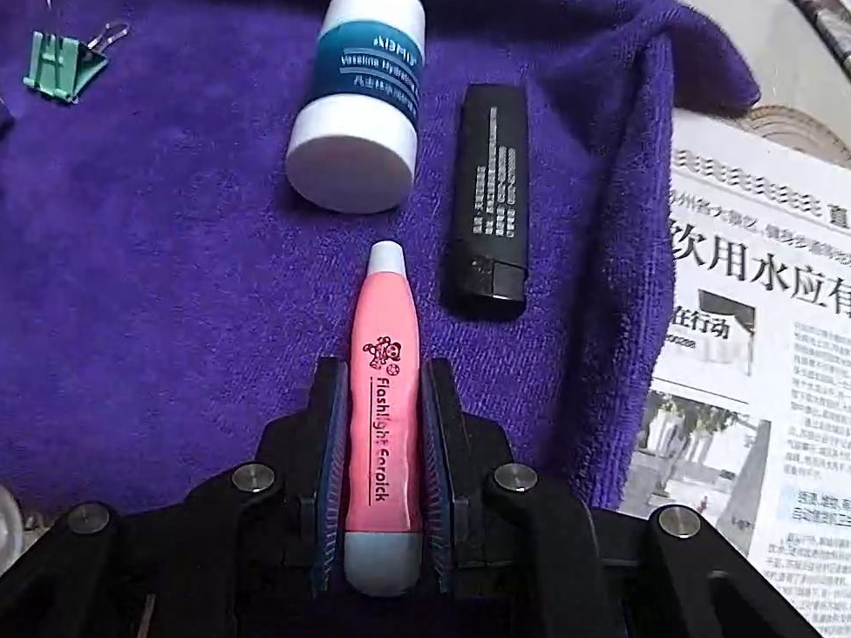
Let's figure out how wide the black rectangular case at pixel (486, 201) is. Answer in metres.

It's about 0.021 metres across.

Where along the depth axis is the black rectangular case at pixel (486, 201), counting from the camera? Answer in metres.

The black rectangular case at pixel (486, 201) sits about 0.147 metres away.

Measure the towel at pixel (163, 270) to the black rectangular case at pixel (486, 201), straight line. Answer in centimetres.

I'd say 9.8 centimetres.

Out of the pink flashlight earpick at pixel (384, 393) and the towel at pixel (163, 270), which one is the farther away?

It's the towel.

